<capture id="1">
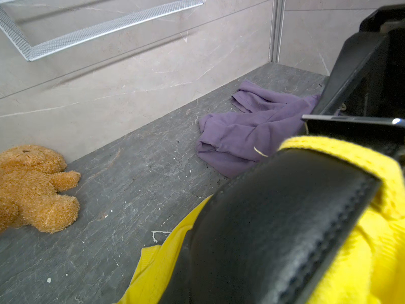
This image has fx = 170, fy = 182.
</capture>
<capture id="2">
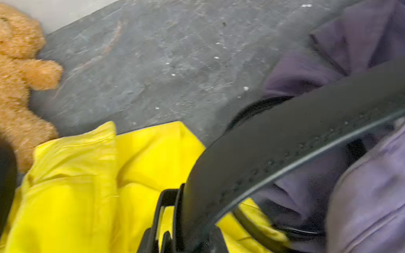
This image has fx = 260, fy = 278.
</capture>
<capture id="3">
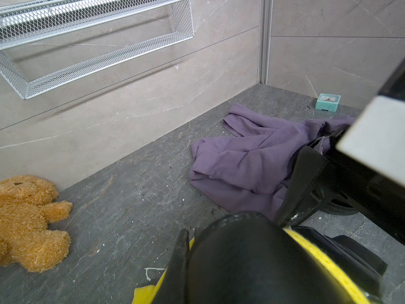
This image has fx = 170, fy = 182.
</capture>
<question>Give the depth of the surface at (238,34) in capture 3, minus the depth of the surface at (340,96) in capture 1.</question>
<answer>595 mm</answer>
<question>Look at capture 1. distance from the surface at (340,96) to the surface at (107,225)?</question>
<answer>~440 mm</answer>
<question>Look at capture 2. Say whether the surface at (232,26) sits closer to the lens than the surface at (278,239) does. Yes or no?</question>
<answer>no</answer>
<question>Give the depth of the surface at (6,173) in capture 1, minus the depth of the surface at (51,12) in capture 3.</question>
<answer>67 mm</answer>
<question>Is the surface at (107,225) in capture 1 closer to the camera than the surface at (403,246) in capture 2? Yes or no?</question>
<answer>no</answer>
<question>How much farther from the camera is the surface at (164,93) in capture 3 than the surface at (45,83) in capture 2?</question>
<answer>186 mm</answer>
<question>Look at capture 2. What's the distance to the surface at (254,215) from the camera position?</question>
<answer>~298 mm</answer>
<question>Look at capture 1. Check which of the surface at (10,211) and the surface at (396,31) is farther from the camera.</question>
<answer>the surface at (10,211)</answer>
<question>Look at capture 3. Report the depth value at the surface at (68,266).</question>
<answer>~362 mm</answer>
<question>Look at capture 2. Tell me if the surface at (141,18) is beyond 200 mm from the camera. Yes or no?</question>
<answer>yes</answer>
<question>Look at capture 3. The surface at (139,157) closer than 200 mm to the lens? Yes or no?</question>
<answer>no</answer>
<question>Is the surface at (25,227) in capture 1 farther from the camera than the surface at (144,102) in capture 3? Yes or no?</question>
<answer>no</answer>
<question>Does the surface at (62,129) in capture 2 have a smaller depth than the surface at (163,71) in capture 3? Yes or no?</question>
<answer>yes</answer>
